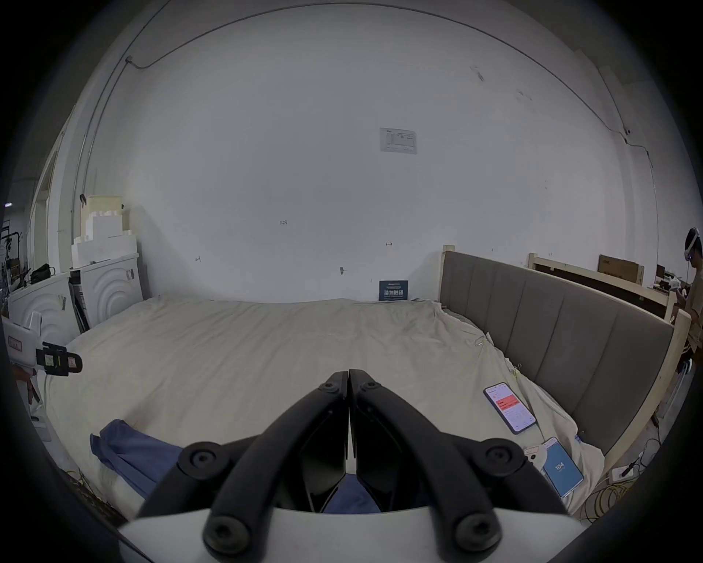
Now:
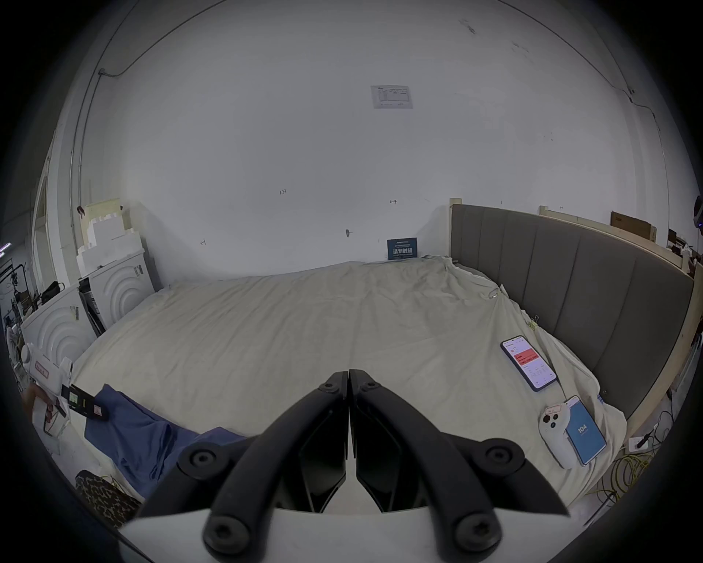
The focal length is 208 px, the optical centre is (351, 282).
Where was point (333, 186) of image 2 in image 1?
[333, 223]
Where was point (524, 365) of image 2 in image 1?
[505, 410]
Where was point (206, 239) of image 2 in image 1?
[202, 257]
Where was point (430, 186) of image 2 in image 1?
[425, 231]
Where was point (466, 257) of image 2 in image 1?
[455, 303]
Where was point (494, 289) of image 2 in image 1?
[480, 337]
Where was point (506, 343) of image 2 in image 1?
[489, 389]
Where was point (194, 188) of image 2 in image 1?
[197, 203]
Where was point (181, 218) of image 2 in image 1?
[179, 231]
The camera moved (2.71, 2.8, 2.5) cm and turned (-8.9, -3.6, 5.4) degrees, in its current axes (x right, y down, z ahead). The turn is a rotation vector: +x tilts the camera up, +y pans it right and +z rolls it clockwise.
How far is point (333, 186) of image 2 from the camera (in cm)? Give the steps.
Same point in image 1: (333, 223)
Lens distortion: small
With the camera's turn undone = (333, 223) rotated by (8.9, 3.6, -5.4) degrees = (338, 188)
Disparity in x = 338 - 333 = 5 px, too small to triangulate
Estimated depth: about 106.6 cm
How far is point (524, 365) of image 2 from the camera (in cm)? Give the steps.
Same point in image 1: (505, 410)
Lens distortion: too large to triangulate
Estimated depth: about 33.8 cm
